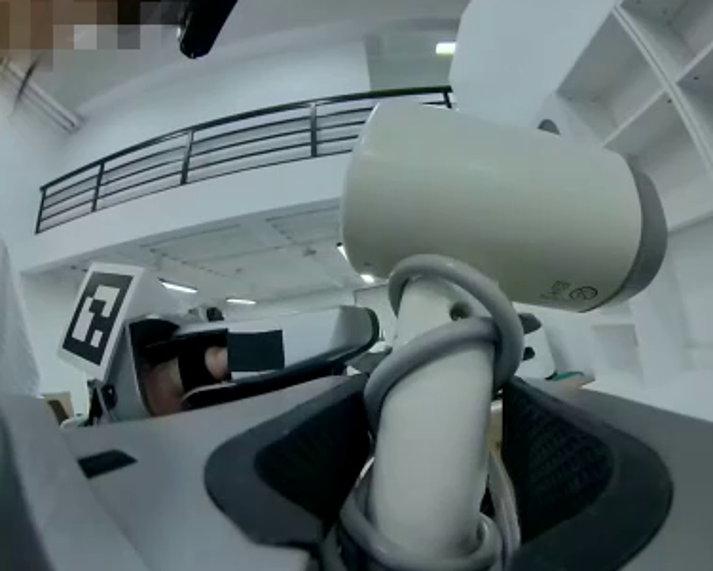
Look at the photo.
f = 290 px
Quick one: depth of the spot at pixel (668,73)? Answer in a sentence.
From the lens, the spot at pixel (668,73) is about 29 cm away.
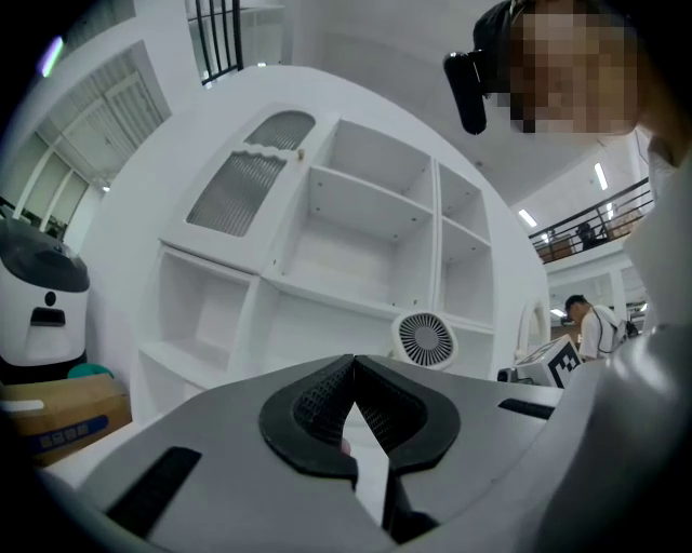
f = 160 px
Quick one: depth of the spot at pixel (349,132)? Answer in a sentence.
From the lens, the spot at pixel (349,132) is about 51 cm away.
